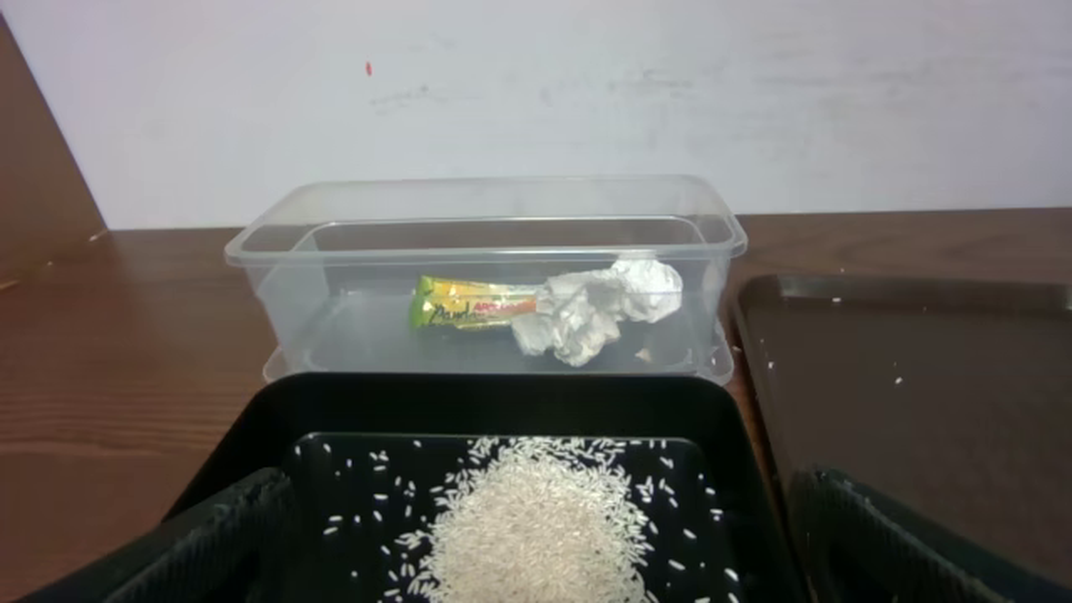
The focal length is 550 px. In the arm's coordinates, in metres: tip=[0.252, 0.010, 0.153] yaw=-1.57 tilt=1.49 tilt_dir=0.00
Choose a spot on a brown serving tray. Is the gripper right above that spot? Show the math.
Brown serving tray: pixel (910, 371)
Spot straight below the gripper: below the picture
Offset right in the picture ~ 0.251 m
Offset up in the picture ~ 0.228 m
Picture right, in the arm's axes = (cos(yaw), sin(yaw)) = (cos(-1.57), sin(-1.57)) = (0.001, -1.000)
Picture up, in the arm's axes = (-sin(yaw), cos(yaw)) = (1.000, 0.001)
Move = offset right * picture right + offset up * picture up = 0.251 * (0.001, -1.000) + 0.228 * (1.000, 0.001) = (0.228, -0.251) m
Target = tip + move = (0.252, 0.010) + (0.228, -0.251) = (0.480, -0.241) m
Distance to move = sqrt(0.228**2 + (-0.251)**2) = 0.339 m
Lined up (within 0.02 m)? 0.339 >= 0.02, so no
